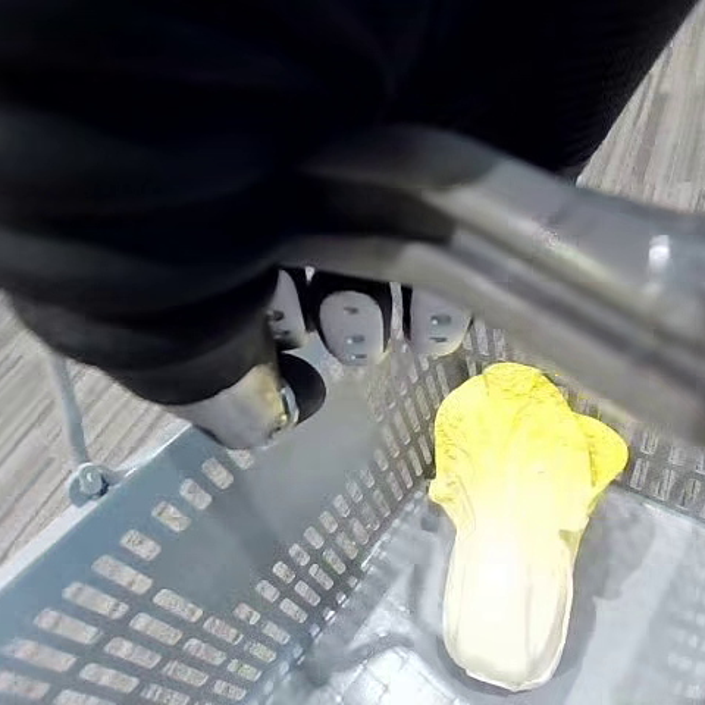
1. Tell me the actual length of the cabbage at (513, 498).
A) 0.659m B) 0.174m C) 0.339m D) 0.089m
B
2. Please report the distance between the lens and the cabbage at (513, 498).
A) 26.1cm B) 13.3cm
A
